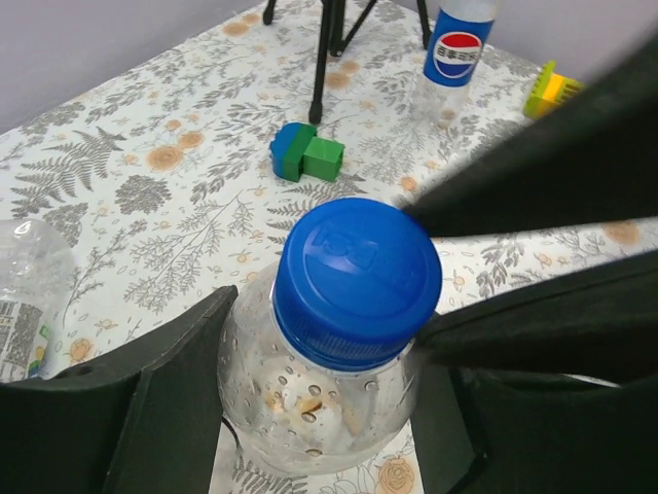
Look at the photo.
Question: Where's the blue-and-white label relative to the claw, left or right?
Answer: right

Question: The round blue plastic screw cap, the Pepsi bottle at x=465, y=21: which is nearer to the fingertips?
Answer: round blue plastic screw cap

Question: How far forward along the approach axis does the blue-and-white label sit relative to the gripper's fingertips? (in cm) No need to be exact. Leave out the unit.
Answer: 36

